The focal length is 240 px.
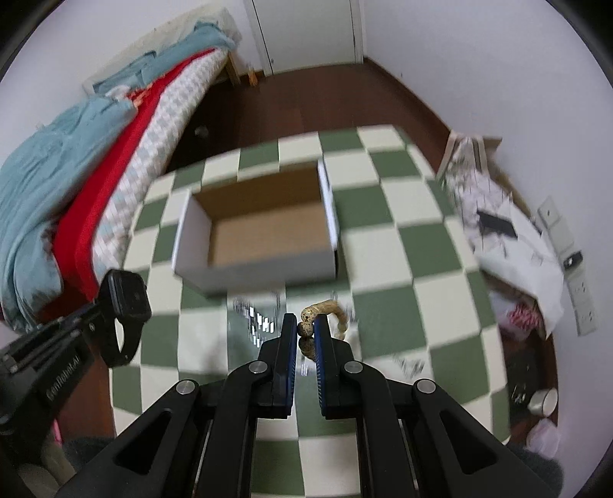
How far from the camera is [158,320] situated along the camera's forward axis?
0.286 m

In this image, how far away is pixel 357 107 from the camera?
1.197m

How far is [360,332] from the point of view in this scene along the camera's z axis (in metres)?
0.246

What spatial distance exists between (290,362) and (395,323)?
0.645 ft

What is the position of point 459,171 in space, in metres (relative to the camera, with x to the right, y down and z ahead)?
(0.492, -0.285, 0.595)

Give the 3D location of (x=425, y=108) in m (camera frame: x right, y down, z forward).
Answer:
(0.713, -0.901, 1.054)

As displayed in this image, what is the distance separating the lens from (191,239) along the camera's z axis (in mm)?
277

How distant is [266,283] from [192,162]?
1.218 metres

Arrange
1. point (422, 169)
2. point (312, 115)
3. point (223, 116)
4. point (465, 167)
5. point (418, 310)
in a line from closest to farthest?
point (418, 310), point (422, 169), point (465, 167), point (312, 115), point (223, 116)

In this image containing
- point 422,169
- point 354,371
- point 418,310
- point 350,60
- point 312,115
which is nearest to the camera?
point 354,371

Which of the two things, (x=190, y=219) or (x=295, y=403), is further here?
(x=190, y=219)

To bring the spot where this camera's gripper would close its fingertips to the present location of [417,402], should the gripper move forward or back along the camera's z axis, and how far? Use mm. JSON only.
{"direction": "back", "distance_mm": 75}

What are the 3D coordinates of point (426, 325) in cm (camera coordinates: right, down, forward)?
(13.7, 7.3, 23.5)

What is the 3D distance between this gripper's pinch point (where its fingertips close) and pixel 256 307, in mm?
159

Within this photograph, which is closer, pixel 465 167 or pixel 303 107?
pixel 465 167

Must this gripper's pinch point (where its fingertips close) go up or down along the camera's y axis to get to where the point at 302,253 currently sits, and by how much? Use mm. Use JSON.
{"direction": "up", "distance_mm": 43}

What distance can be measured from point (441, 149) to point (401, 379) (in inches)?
46.41

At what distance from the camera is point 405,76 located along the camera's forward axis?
1.107 m

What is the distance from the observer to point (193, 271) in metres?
0.231

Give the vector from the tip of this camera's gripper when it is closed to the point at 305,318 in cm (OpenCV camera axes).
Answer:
(-0.1, -0.4, 0.0)

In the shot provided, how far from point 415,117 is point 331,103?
52.7cm

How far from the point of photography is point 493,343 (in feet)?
0.678

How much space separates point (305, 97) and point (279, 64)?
0.772 m

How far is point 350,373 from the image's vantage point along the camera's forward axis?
0.231ft

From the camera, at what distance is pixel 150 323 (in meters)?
0.286

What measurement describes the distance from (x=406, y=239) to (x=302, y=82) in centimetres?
182.7

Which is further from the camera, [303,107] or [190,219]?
[303,107]
